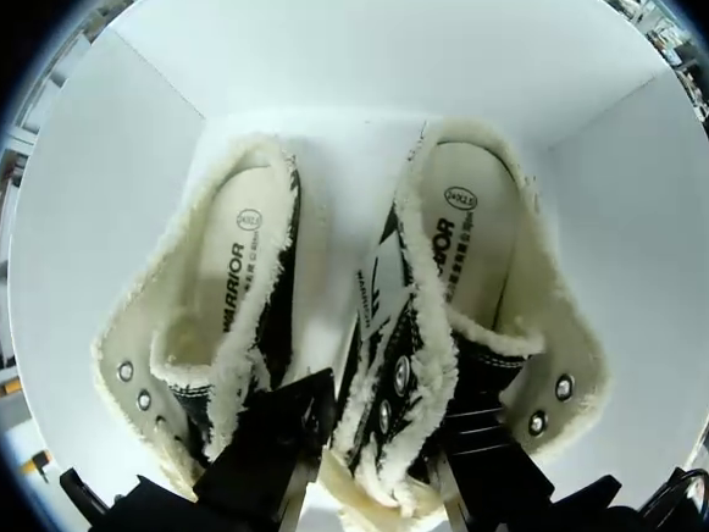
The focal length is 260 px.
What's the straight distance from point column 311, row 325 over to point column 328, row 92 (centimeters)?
14.9 centimeters
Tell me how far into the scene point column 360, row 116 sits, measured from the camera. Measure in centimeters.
15.5 centimeters
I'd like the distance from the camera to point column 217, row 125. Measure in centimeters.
15.7 centimeters
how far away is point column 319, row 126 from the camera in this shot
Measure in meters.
0.156 meters
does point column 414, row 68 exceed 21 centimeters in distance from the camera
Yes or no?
no
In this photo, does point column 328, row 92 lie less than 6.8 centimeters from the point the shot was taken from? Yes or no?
no
